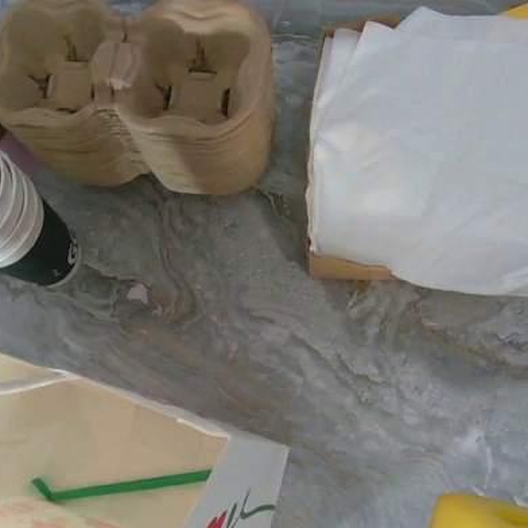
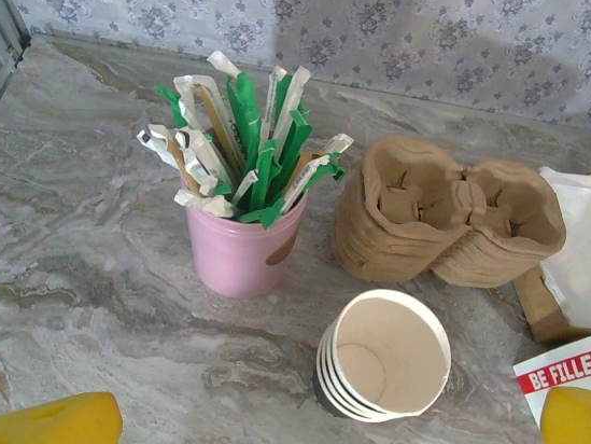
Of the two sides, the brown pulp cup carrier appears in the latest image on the right.
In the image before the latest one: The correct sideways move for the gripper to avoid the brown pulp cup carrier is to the right.
